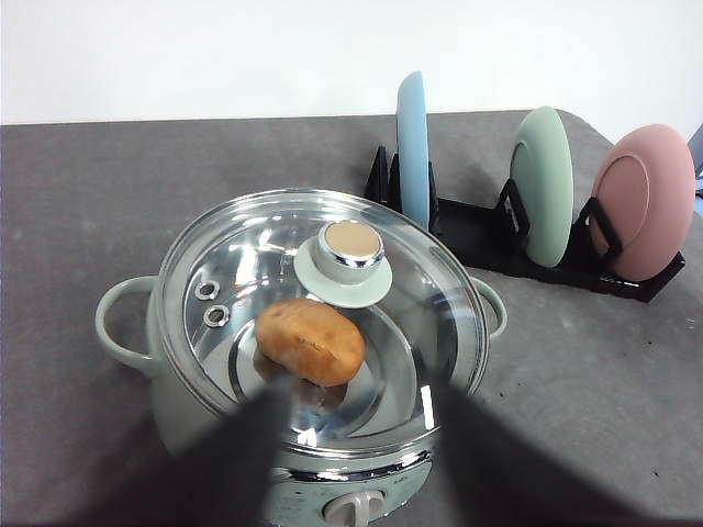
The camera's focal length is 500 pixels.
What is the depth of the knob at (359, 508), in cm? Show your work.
Physical size: about 3.8 cm
Edges: (324, 508), (381, 508)
Size in the image = 381 - 324 = 57 px
Depth = focal length * physical size / size in the image = 500 * 3.8 / 57 = 33.3 cm
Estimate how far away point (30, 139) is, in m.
0.620
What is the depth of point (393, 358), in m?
0.472
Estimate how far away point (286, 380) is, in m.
0.418
